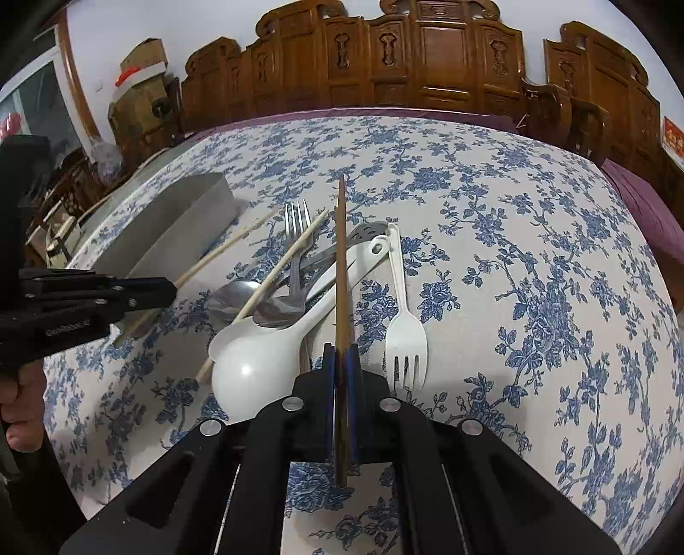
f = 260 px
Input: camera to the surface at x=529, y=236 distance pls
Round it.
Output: Estimated at 21 cm.
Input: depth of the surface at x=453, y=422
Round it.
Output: I'd say 13 cm.
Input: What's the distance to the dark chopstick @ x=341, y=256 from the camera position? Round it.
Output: It's about 17 cm away.
